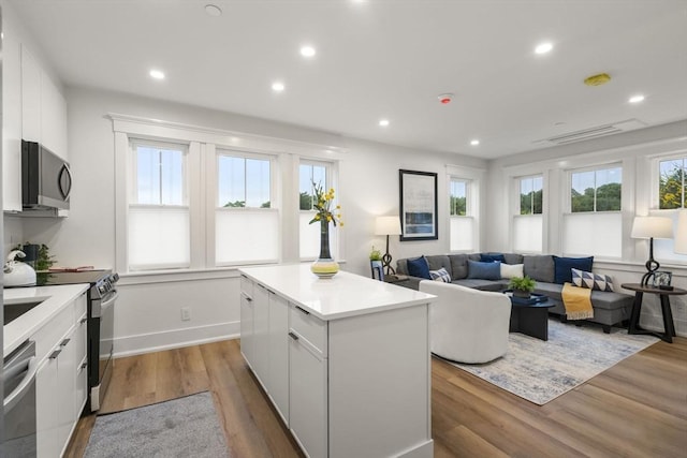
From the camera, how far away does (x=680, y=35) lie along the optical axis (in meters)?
2.34

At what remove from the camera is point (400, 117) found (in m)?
4.09

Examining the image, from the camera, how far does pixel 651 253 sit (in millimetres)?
4152

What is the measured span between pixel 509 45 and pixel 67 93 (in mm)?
3919

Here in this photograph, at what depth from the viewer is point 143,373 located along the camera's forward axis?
2986 millimetres

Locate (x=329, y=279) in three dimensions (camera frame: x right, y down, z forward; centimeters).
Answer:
(-11, 39, 261)

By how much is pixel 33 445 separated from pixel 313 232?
3.53m

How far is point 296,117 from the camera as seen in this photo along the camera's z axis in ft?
13.3

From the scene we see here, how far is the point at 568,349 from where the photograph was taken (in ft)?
11.5

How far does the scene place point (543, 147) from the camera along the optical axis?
217 inches

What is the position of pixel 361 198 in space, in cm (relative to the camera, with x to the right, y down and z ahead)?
(27, -45, 503)

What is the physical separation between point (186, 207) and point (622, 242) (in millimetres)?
5791

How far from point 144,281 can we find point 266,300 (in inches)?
73.9

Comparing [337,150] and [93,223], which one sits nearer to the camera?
[93,223]

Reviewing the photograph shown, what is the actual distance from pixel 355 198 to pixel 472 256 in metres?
2.50

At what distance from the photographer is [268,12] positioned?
214 cm

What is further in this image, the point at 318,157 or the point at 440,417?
the point at 318,157

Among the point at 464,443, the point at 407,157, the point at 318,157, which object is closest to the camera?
the point at 464,443

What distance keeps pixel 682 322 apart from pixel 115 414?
236 inches

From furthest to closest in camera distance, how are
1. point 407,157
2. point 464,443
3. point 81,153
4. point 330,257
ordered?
1. point 407,157
2. point 81,153
3. point 330,257
4. point 464,443

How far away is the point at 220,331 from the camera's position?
3871 millimetres

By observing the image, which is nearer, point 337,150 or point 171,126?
point 171,126

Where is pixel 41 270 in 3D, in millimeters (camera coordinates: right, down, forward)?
(-2559, 355, 2826)
